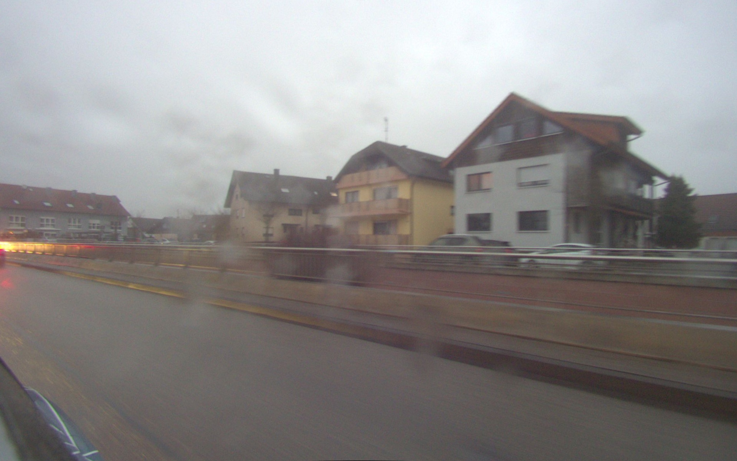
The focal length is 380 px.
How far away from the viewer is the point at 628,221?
26614 mm

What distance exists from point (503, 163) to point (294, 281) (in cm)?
2046

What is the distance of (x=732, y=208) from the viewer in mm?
51002

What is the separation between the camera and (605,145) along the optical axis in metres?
21.5

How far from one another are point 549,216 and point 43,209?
8441 centimetres

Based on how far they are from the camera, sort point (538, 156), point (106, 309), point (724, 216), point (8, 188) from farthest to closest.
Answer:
point (8, 188) > point (724, 216) > point (538, 156) > point (106, 309)

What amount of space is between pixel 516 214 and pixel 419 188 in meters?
9.11

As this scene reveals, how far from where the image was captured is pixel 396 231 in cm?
3170

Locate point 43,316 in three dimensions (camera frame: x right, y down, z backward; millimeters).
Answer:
(-6040, 1603, -7244)

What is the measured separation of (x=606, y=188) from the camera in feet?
44.0

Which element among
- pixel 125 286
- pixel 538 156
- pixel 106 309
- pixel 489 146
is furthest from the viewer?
pixel 489 146

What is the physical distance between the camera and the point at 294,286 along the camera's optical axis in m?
7.83

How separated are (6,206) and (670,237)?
318 feet

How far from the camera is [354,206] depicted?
3331 cm

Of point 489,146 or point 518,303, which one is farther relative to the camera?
point 489,146

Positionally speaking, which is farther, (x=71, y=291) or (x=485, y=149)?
(x=485, y=149)

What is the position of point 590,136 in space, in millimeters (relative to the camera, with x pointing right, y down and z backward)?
(12386, -4901, -20822)

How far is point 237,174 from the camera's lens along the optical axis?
55967 millimetres

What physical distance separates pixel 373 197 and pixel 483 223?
10797mm

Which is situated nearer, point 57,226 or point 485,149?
point 485,149

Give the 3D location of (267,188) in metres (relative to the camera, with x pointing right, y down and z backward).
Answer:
(-13.77, -5.79, -55.41)

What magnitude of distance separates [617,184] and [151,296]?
1483cm

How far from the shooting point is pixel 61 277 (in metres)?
14.7
